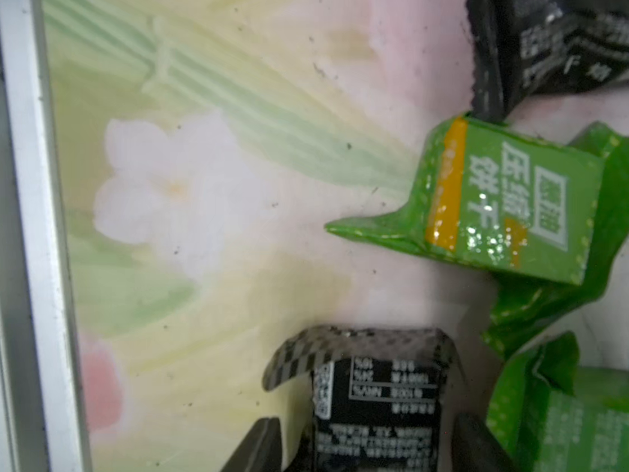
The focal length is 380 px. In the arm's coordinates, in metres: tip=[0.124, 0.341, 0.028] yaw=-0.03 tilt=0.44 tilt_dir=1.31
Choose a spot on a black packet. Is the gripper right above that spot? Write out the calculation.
Black packet: pixel (376, 451)
Spot straight below the gripper: (365, 438)
Error right in the image ≈ 0.002 m
Error up in the image ≈ -0.002 m
Image right, in the arm's axes = (cos(yaw), sin(yaw)) = (cos(-0.03), sin(-0.03)) = (1.000, -0.030)
Image up, in the arm's axes = (-sin(yaw), cos(yaw)) = (0.030, 1.000)
Move = error right · image right + error up · image up = 0.002 · (1.000, -0.030) + (-0.002) · (0.030, 1.000) = (0.002, -0.002) m
New position = tip + move = (0.124, 0.341) + (0.002, -0.002) = (0.126, 0.339) m
Distance to move = √(0.002² + (-0.002)²) = 0.003 m
Lined up (within 0.02 m)? 0.003 < 0.02, so yes
